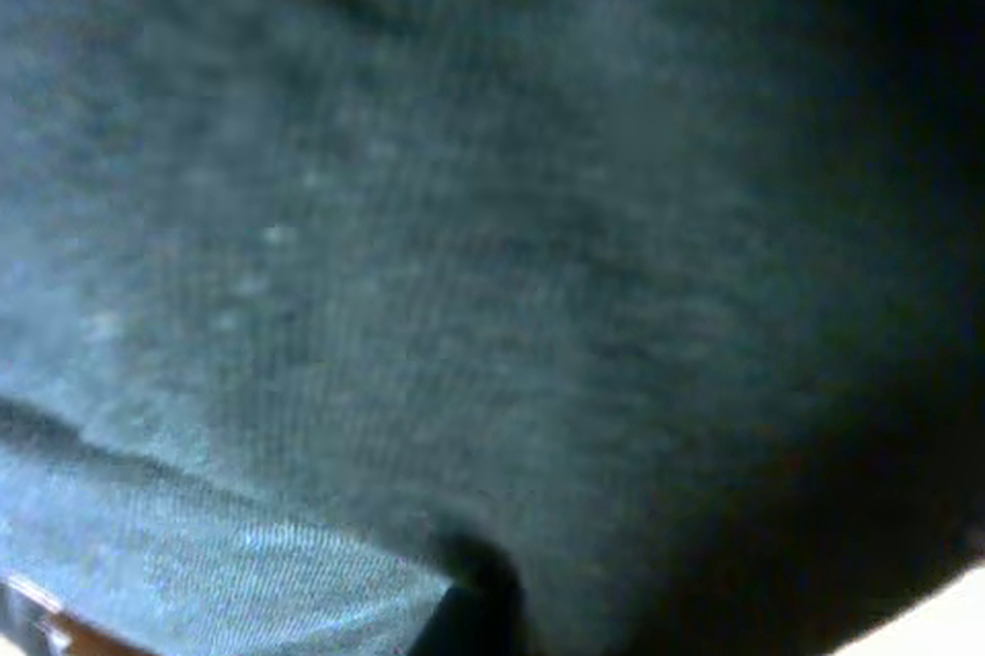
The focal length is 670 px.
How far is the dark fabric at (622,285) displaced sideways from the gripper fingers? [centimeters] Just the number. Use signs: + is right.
1.0
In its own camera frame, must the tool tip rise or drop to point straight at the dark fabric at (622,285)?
up
